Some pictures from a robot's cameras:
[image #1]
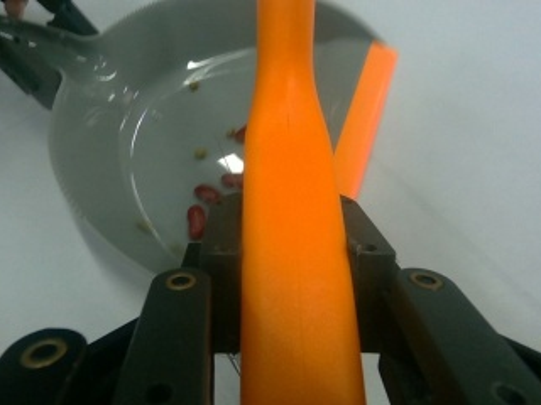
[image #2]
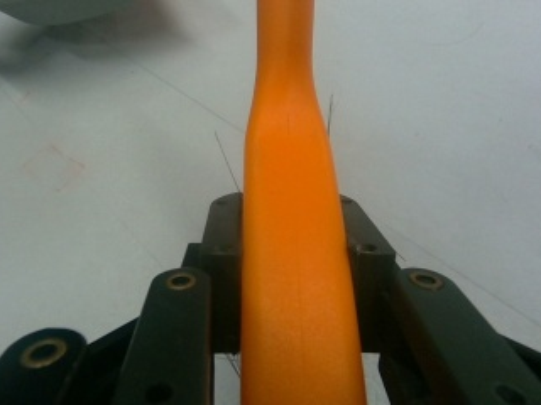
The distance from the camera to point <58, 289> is 0.185 m.
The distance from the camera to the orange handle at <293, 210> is 0.083 m.
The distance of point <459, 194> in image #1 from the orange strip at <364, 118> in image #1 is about 0.060 m.
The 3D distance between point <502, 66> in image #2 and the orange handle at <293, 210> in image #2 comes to 0.224 m.
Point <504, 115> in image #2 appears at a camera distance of 0.214 m.
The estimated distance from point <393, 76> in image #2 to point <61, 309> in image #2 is 0.239 m.
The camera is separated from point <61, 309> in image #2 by 0.178 m.
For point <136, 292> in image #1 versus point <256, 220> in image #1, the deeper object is point <136, 292> in image #1.
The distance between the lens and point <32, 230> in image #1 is 0.184 m.
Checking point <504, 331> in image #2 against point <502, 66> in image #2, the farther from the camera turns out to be point <502, 66> in image #2.
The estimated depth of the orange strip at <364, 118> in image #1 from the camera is 0.197 m.
